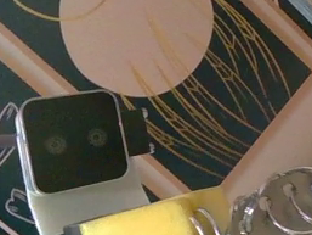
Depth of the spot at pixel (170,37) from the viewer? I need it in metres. 0.822
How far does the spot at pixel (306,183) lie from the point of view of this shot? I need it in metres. 0.136
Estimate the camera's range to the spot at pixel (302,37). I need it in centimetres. 85.1
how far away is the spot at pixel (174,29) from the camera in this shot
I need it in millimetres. 824
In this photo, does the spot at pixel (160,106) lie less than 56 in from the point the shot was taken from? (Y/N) Y
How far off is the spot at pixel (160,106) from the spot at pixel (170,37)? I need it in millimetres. 120
